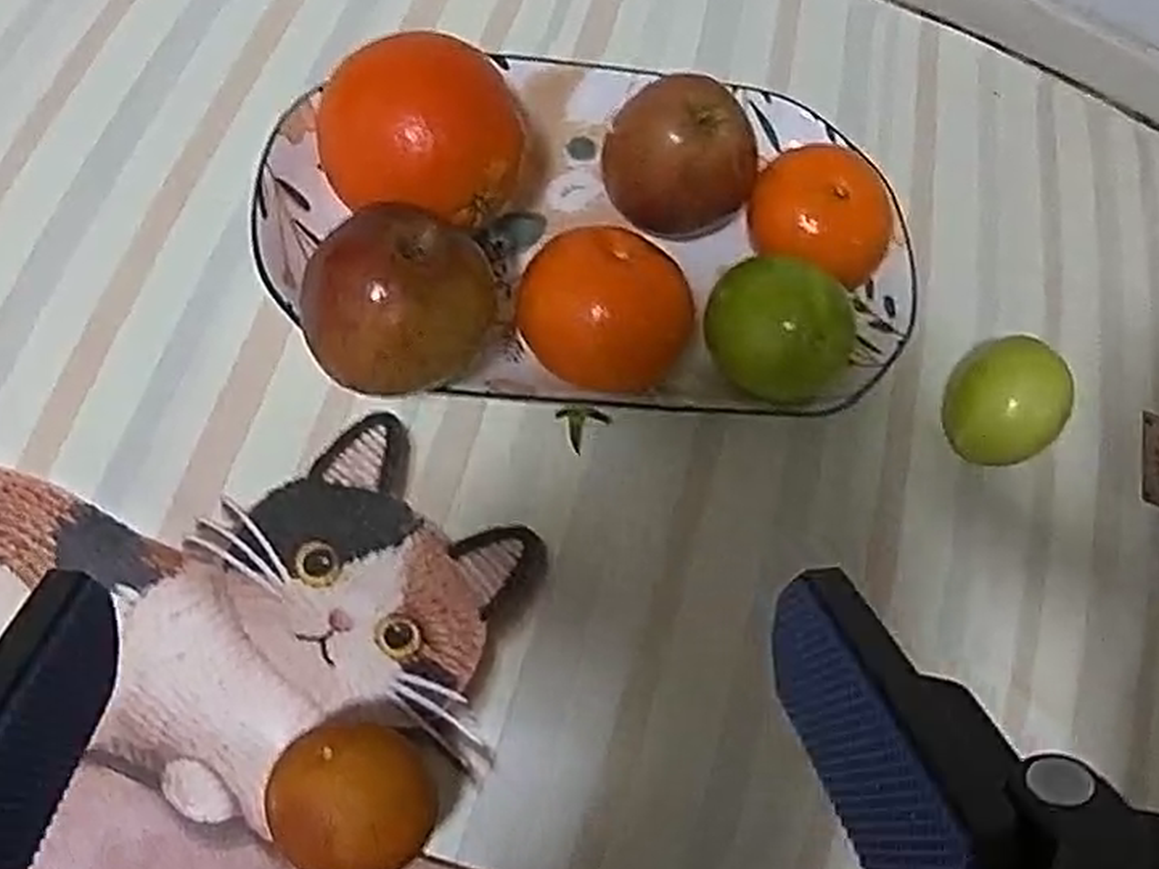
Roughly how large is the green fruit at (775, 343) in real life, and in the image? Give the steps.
Physical span ≈ 5.5 cm
Endpoints: (756, 403), (804, 259)
Span in pixels = √((804 − 756)² + (403 − 259)²) = 152 px
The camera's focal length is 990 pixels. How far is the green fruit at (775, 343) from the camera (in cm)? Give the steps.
Distance = focal length × physical span ÷ span in pixels = 990 × 5.5 ÷ 152 = 35.8 cm
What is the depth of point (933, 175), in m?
0.447
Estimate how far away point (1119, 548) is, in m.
0.368
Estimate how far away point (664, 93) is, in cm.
36.5
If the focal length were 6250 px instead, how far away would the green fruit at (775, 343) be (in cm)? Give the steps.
Distance = focal length × physical span ÷ span in pixels = 6250 × 5.5 ÷ 152 = 226.2 cm
